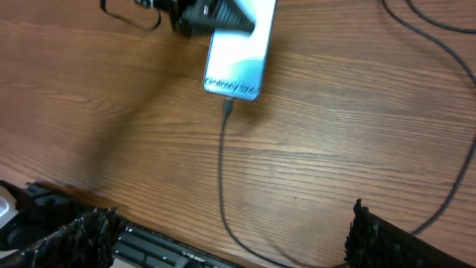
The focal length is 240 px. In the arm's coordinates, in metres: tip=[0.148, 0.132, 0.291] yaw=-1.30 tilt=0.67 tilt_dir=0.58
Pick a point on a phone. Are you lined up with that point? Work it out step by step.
Phone: at (239, 48)
Going straight down, the gripper lands at: (281, 192)
Gap right in the picture ≈ -0.040 m
Gap up in the picture ≈ 0.180 m
Picture right, in the arm's axes = (cos(yaw), sin(yaw)) = (cos(-1.30), sin(-1.30)) = (0.267, -0.964)
Picture up, in the arm's axes = (-sin(yaw), cos(yaw)) = (0.964, 0.267)
Move = gap right × picture right + gap up × picture up = -0.040 × (0.267, -0.964) + 0.180 × (0.964, 0.267) = (0.163, 0.087) m
Target = tip + move = (0.148, 0.132) + (0.163, 0.087) = (0.311, 0.219) m
Length of the move = √(0.163² + 0.087²) = 0.185 m
Lined up (within 0.02 m)? 0.185 ≥ 0.02, so no
